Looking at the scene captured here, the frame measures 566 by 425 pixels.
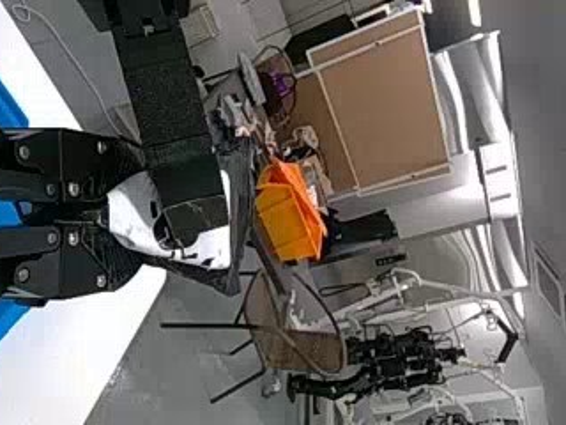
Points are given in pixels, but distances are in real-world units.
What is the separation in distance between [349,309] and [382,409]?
187.4 cm

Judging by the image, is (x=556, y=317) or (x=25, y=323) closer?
(x=25, y=323)

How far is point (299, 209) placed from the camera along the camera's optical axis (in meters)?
1.328

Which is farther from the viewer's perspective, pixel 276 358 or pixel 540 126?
pixel 540 126

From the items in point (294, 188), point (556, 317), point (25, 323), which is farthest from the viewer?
point (556, 317)

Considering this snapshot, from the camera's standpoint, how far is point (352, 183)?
12.204 ft

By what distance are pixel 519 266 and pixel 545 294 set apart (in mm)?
406

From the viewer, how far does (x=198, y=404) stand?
1.977m

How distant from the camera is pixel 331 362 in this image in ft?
6.352

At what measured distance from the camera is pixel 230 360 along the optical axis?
2408 mm

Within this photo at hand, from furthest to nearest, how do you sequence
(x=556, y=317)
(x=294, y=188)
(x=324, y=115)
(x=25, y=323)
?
(x=556, y=317) → (x=324, y=115) → (x=294, y=188) → (x=25, y=323)

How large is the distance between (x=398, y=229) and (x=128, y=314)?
15.331ft

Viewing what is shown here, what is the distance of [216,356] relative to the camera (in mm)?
2259

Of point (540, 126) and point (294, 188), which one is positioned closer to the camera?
point (294, 188)

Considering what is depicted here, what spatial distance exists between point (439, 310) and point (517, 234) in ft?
4.172

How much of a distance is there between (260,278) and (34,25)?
158.1cm

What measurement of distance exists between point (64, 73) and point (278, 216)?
4.070 feet

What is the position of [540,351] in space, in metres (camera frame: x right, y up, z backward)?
(3.453, -1.869, -5.256)

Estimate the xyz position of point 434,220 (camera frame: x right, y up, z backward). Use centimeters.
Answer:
(187.1, -9.9, -483.2)

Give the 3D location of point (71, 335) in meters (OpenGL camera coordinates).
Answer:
(-0.286, -0.167, -0.506)

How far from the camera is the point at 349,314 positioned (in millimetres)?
3582

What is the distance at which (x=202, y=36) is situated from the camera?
3125 millimetres

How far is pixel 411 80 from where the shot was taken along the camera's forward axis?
3.290 meters
